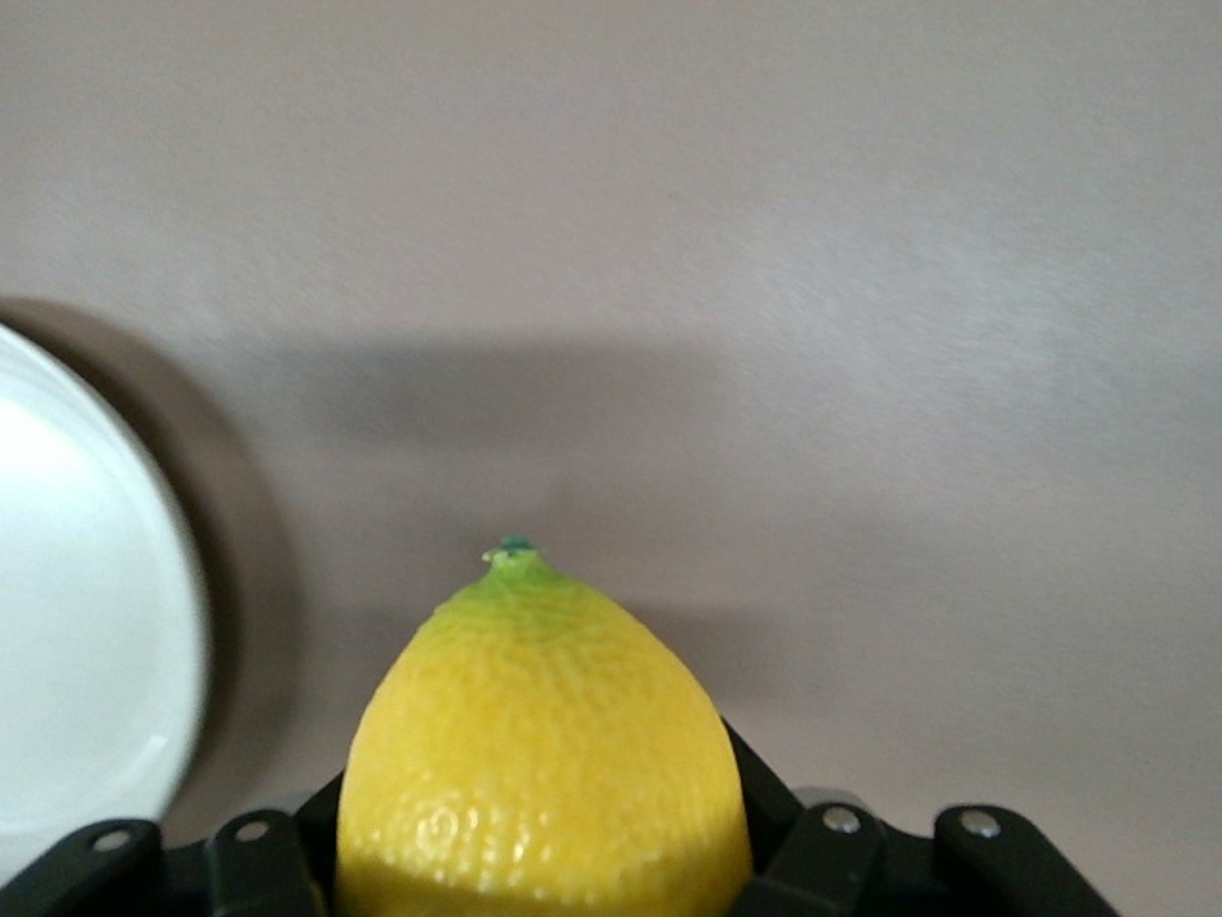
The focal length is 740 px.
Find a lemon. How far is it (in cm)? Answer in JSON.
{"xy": [541, 759], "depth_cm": 10.3}
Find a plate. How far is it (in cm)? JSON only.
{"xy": [104, 597], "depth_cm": 23.0}
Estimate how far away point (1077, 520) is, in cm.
20.9
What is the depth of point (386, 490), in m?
0.226
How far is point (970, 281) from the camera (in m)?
0.201
